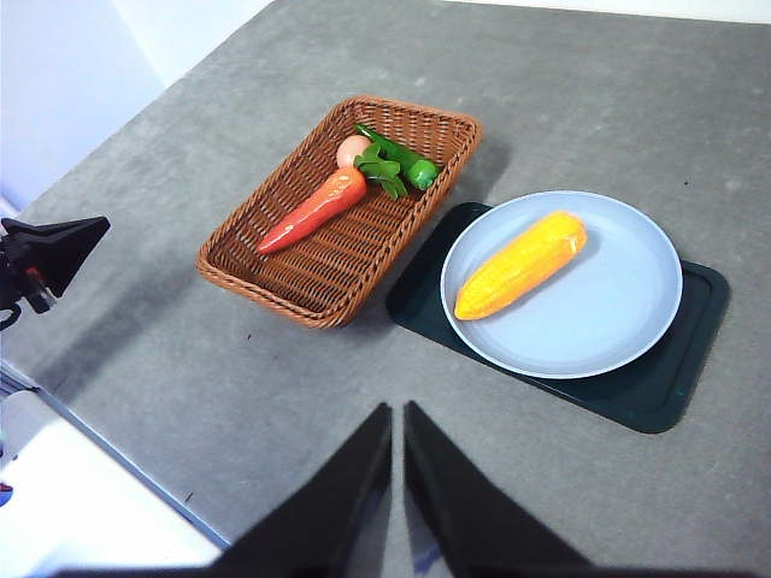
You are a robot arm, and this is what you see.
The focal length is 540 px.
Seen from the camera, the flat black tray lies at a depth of 40cm.
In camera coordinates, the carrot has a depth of 57cm.
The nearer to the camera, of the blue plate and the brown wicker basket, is the blue plate.
